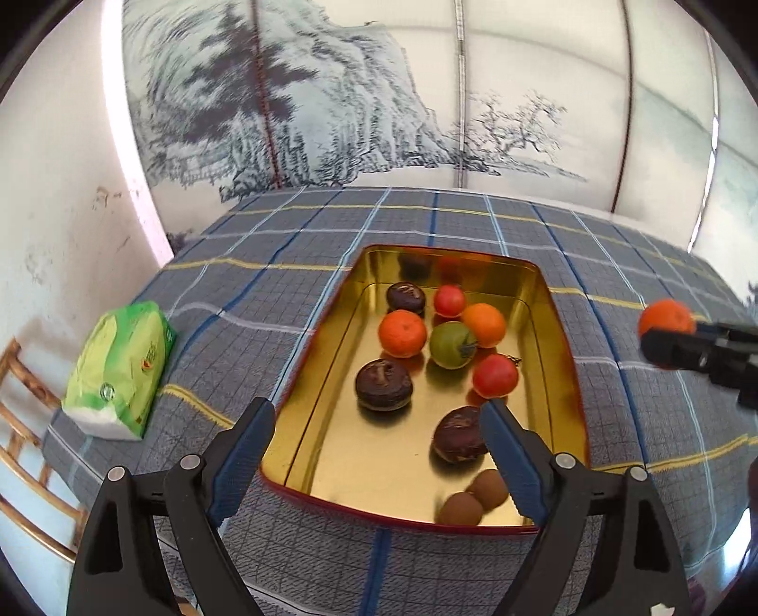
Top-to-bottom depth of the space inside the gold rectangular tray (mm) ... 44
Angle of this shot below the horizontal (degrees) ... 40
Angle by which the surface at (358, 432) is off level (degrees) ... 1
